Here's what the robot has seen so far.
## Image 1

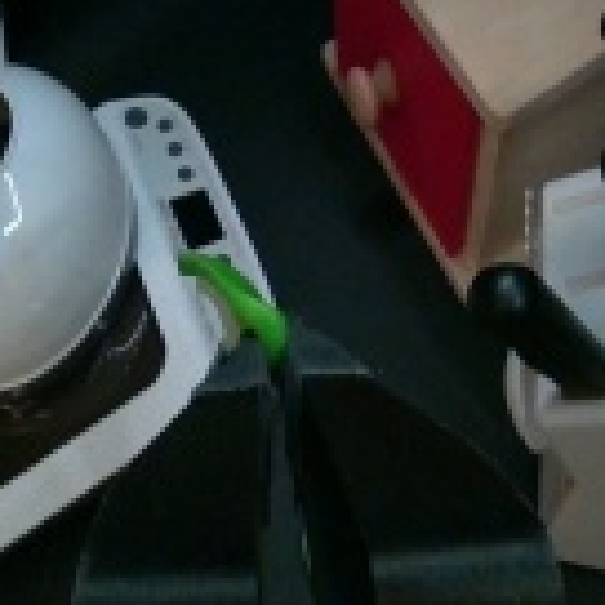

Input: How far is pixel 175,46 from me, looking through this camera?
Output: 45.5 cm
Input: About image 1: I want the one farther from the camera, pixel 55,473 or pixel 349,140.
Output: pixel 349,140
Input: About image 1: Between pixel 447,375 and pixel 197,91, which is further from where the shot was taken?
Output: pixel 197,91
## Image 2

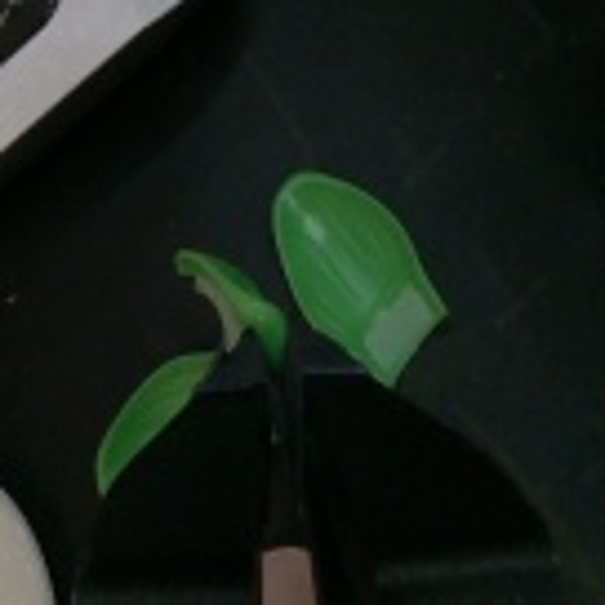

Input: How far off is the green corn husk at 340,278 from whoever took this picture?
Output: 19.7 cm
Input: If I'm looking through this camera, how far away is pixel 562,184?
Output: 19.5 cm
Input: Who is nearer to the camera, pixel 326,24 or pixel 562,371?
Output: pixel 562,371
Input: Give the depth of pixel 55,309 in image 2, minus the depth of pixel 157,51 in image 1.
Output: -23.7 cm
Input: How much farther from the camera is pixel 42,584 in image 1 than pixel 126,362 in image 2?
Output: 10.3 cm
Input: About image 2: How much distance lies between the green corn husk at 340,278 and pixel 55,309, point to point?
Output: 9.2 cm
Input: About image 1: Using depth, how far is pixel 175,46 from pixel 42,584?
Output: 26.8 cm
